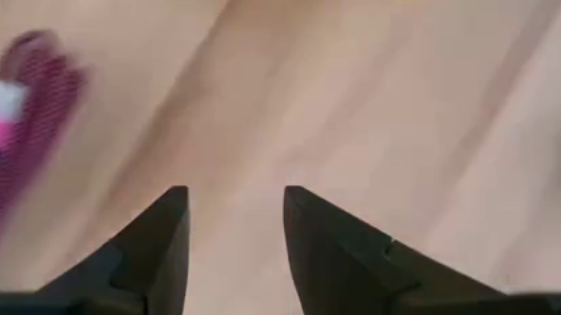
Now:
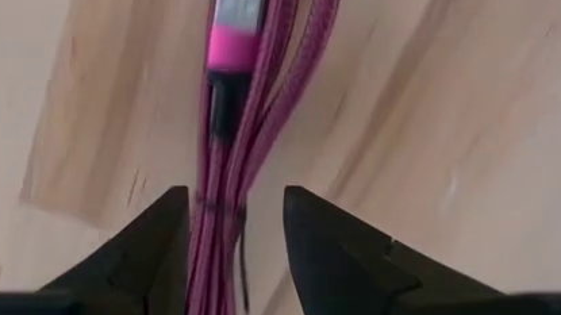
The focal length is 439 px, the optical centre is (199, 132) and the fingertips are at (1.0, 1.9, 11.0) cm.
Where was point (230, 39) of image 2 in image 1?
out of view
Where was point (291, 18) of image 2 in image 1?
[37, 119]
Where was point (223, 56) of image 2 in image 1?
out of view
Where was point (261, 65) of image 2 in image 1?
[6, 146]
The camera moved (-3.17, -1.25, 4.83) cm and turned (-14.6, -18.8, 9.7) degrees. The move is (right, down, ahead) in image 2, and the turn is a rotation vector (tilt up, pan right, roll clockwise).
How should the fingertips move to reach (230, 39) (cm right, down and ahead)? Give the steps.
In image 1: out of view, so can't triangulate
Estimated depth ≈ 10.6 cm
Right of the camera = (x - centre x) × depth / focal length = (230 - 199) × 10.6 / 439 = 0.7 cm
Down from the camera = (y - centre y) × depth / focal length = (39 - 132) × 10.6 / 439 = -2.2 cm
Offset = (right, down, depth) - fingertips = (0.7, -2.2, 10.6) - (1.0, 1.9, 11.0) = (-0.3, -4.1, -0.4) cm
Between the fingers? no
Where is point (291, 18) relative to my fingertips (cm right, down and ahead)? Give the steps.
In image 1: (37, 119)
Lens distortion: small
With the camera's turn undone = (37, 119) rotated by (14.6, 18.8, -9.7) degrees = (176, 23)
Parallax in x = 176 - 291 = -115 px
Pixels from centre = 176 - 199 = -23 px
Depth = (focal length × move right - pixels from centre × move ahead) / parallax = (439 × (-3.17) - (-23) × 4.83) / (-115) = (-1391.63 - (-111.09)) / (-115) = -1280.54 / (-115) = 11.1 cm
Right of the camera = (x - centre x) × depth / focal length = (291 - 199) × 11.1 / 439 = 2.3 cm
Down from the camera = (y - centre y) × depth / focal length = (18 - 132) × 11.1 / 439 = -2.9 cm
Offset = (right, down, depth) - fingertips = (2.3, -2.9, 11.1) - (1.0, 1.9, 11.0) = (1.3, -4.8, 0.1) cm
Between the fingers? no
